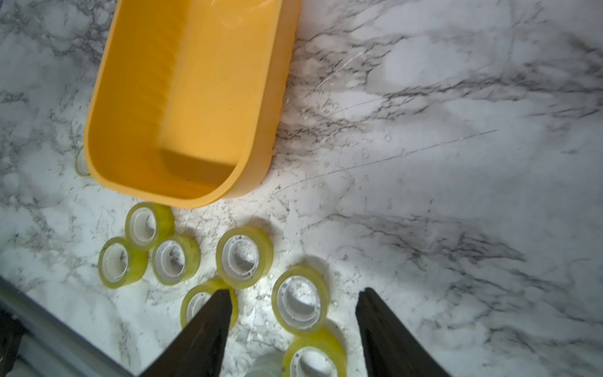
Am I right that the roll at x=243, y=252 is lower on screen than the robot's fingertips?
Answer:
No.
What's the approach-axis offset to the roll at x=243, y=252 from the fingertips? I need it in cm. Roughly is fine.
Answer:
Around 9cm.
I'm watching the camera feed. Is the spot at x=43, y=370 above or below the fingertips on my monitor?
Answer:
Below.
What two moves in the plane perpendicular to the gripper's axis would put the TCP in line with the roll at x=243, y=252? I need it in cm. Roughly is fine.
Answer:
5cm to the left, then 6cm down.
